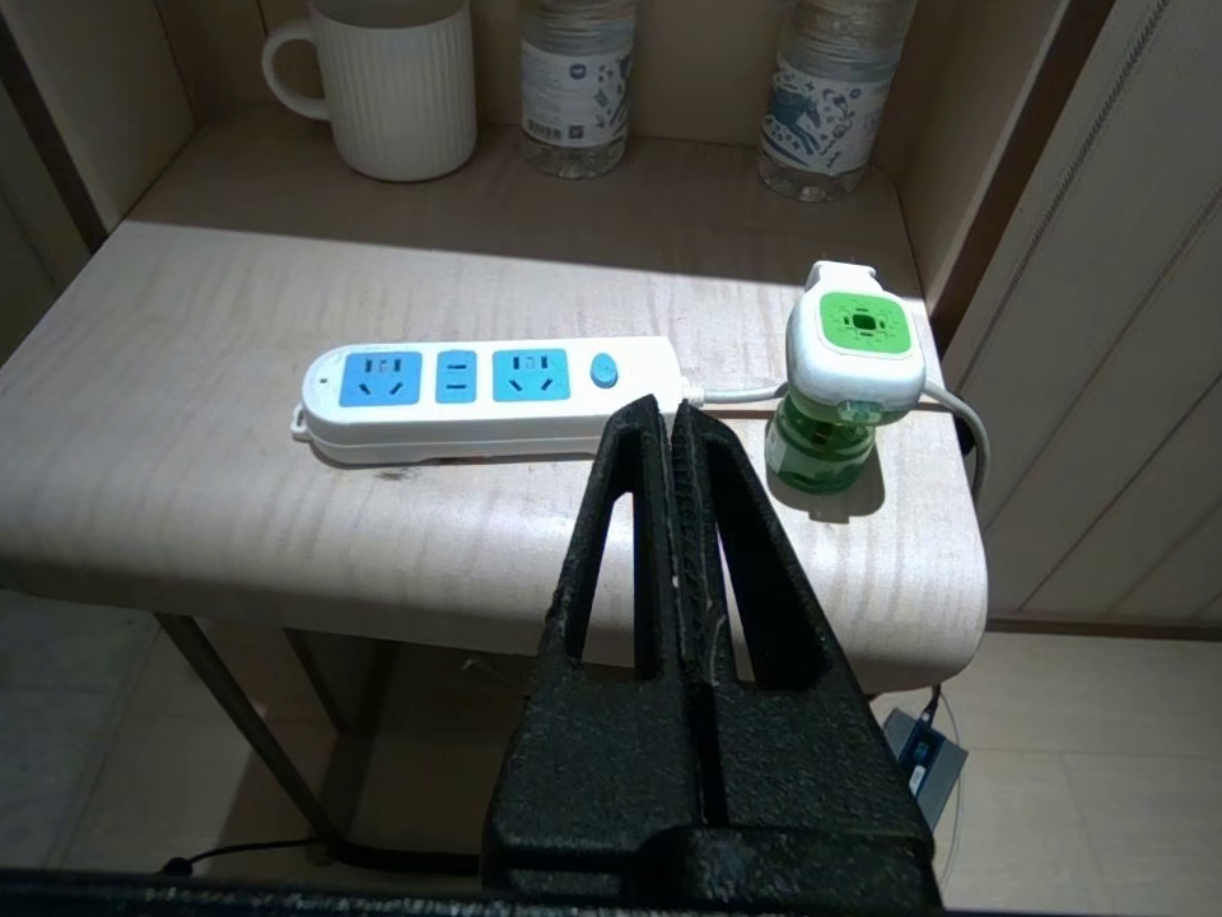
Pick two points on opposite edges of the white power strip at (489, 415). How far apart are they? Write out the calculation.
Real size ≈ 5.6 cm
Opposite edges: (487, 342), (491, 458)
Size in pixels = √((491 − 487)² + (458 − 342)²) = 116 px
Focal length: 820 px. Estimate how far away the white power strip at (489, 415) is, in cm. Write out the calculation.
Depth = focal length × real size ÷ size in pixels = 820 × 5.6 ÷ 116 = 39.6 cm
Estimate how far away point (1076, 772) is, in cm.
111.8
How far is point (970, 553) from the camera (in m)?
0.364
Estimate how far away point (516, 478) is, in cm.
38.0
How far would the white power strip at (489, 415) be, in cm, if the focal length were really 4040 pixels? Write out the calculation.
Depth = focal length × real size ÷ size in pixels = 4040 × 5.6 ÷ 116 = 195.0 cm
